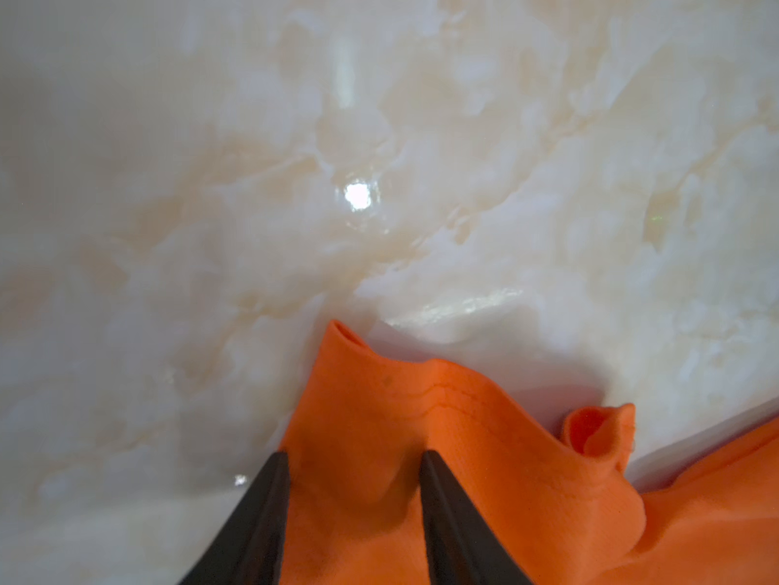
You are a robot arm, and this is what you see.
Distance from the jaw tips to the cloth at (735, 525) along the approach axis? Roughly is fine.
1 in
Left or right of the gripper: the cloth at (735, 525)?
Right
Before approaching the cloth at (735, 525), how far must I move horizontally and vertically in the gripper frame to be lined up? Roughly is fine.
Right: 7 in and down: 3 in
